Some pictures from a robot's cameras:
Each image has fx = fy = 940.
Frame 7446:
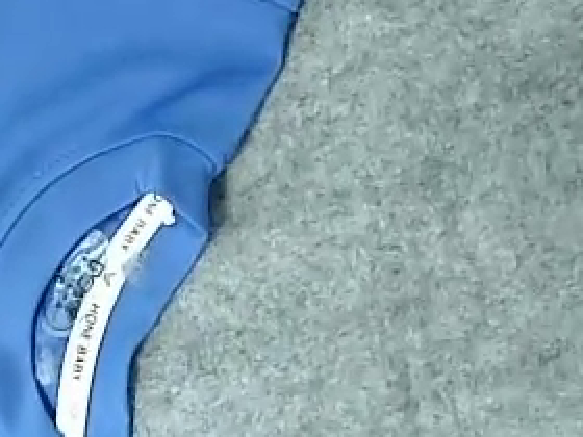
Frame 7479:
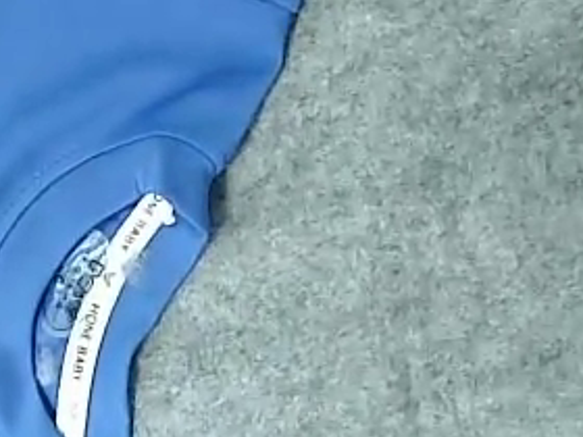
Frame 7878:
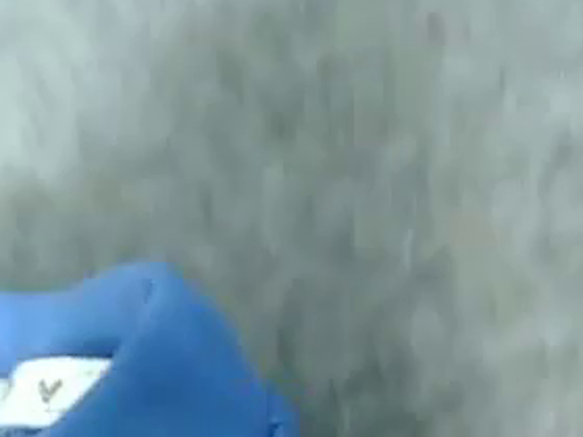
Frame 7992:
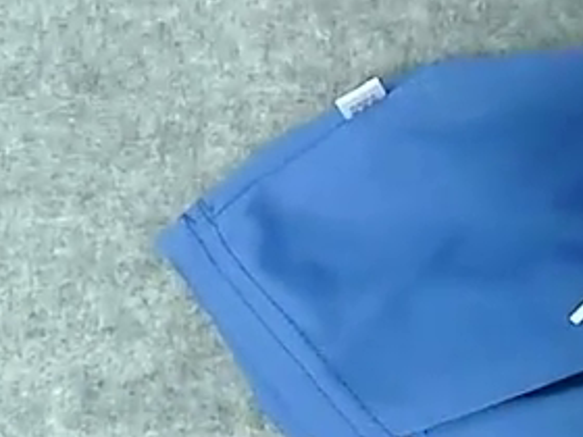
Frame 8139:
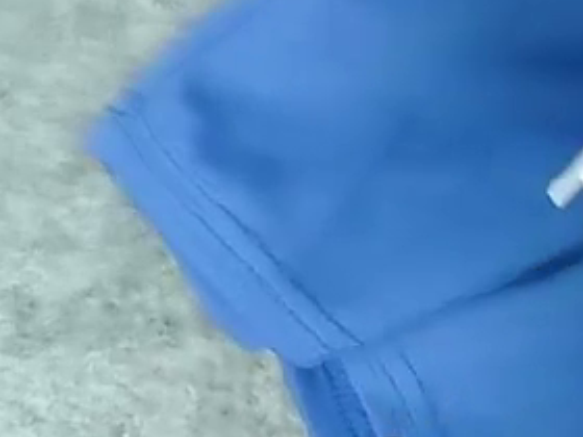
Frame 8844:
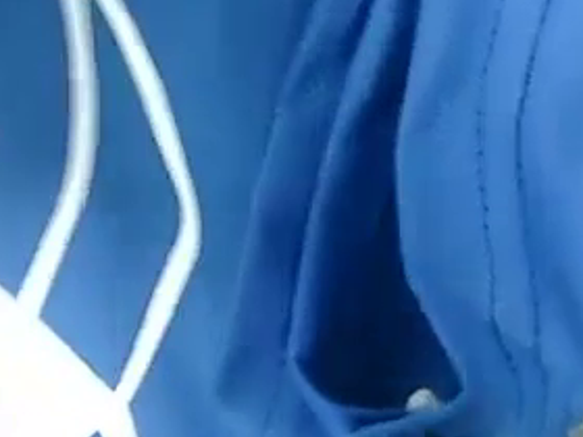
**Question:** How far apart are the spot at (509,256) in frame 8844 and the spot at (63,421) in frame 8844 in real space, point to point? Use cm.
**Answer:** roughly 7.4 cm

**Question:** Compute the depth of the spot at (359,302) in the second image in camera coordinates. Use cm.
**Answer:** roughly 26.2 cm

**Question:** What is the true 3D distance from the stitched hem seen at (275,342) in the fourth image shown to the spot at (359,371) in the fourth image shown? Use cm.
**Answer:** roughly 2.5 cm

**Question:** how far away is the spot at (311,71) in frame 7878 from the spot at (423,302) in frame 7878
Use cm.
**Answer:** roughly 5.2 cm

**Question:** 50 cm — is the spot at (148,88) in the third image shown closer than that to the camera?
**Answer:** yep

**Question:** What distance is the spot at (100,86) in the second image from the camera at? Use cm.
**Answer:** roughly 26.8 cm

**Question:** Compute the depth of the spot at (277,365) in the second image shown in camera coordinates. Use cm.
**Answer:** roughly 26.6 cm

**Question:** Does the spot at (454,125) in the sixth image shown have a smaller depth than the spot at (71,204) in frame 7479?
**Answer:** yep

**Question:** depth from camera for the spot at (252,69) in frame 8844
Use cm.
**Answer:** roughly 11.8 cm

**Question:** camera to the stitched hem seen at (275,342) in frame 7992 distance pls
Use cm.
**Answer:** roughly 26.1 cm

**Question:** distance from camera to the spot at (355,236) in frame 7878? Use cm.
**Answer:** roughly 19.3 cm

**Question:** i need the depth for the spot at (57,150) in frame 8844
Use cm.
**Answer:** roughly 12.8 cm

